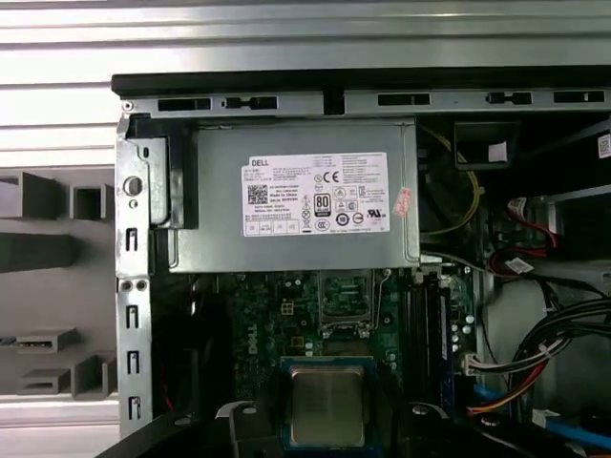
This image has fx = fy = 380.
**Question:** Exceeds 0.1m in width: the grey power supply box? Return JSON.
**Answer:** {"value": false}

**Question:** What's the span of the grey power supply box along its longest direction? Use meters. A rough figure will do. Return JSON.
**Answer:** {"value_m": 0.12}

**Question:** Distance of the grey power supply box from the lens? Use meters. A rough figure will do. Return JSON.
**Answer:** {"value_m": 0.20}

